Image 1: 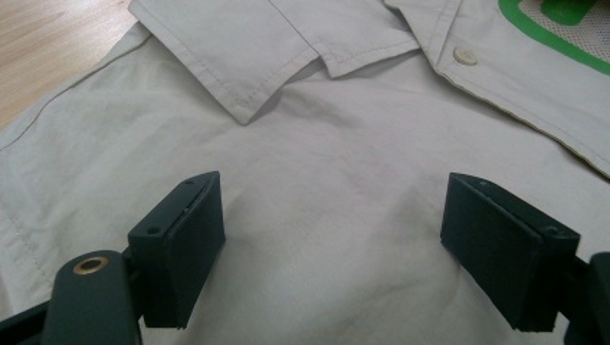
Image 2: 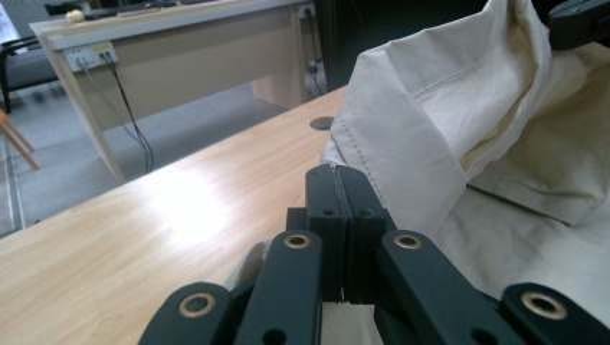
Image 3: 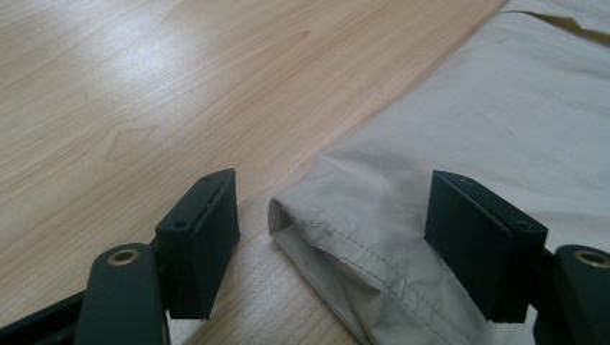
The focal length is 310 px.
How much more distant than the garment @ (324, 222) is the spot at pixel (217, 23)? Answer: 0.076 m
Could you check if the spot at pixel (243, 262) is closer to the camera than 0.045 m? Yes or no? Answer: no
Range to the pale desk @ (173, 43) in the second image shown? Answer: 1.417 m
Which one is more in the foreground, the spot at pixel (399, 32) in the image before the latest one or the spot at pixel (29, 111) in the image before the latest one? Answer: the spot at pixel (399, 32) in the image before the latest one
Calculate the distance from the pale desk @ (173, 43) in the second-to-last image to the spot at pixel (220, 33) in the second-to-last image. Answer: 0.248 m
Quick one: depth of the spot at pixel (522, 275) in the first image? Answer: 0.061 m
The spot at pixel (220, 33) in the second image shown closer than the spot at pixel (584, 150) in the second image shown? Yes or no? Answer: no
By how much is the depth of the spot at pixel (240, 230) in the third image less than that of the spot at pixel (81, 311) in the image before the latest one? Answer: 0.139 m
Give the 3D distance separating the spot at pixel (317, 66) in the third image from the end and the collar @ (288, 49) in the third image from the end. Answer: 0.013 m
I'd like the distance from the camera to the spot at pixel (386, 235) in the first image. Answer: 0.098 m
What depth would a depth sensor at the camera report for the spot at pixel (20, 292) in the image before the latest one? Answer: 0.262 m
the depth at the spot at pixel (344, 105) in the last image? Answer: 0.136 m
